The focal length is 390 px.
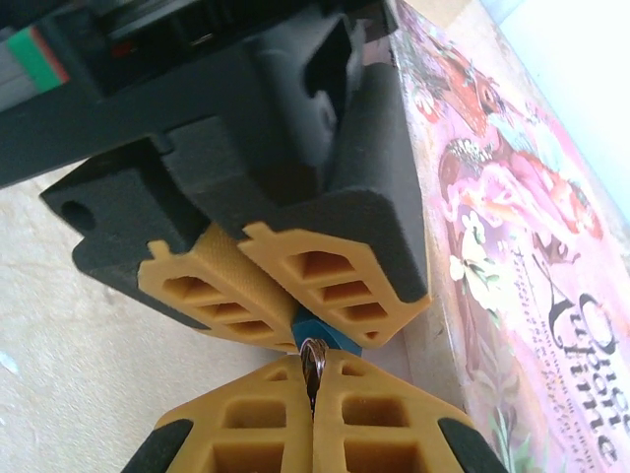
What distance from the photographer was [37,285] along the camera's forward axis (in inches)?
6.01

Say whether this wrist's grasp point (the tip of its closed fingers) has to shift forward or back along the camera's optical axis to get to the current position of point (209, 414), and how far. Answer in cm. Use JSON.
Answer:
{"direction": "back", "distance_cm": 2.8}

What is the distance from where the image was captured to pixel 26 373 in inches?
5.52

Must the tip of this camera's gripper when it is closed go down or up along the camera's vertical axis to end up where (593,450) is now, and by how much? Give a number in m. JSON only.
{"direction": "down", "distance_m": 0.045}

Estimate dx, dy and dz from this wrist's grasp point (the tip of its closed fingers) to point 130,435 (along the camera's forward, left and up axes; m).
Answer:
(0.054, 0.073, -0.042)

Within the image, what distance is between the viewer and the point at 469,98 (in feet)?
0.652

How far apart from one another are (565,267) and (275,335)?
163 millimetres

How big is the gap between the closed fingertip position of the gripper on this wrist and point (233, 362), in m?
0.095

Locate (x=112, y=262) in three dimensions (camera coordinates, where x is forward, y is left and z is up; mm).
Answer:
(66, 35, -5)

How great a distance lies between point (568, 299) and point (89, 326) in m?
0.212

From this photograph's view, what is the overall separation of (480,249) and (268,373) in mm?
112

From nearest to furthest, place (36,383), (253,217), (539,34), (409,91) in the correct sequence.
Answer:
(253,217) → (36,383) → (409,91) → (539,34)

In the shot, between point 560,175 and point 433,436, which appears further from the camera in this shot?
point 560,175

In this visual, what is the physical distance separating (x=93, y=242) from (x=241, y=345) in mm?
129

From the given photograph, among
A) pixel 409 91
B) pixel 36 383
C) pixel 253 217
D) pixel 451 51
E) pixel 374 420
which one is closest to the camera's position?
pixel 253 217

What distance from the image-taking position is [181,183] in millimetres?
48

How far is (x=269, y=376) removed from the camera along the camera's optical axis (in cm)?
7.9

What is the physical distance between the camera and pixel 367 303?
3.22 inches

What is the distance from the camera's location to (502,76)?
45.3 cm

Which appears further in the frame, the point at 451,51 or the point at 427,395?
the point at 451,51

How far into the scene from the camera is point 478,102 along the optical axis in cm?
20.3

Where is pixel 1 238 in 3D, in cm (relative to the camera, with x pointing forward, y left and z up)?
(15.3, 12.7, -0.1)

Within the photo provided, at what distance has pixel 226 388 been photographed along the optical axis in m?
0.075

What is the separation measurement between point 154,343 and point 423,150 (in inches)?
5.57

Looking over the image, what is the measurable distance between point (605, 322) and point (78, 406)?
0.236 metres

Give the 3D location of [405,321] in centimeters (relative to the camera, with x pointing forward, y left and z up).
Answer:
(8.3, -1.9, -1.9)
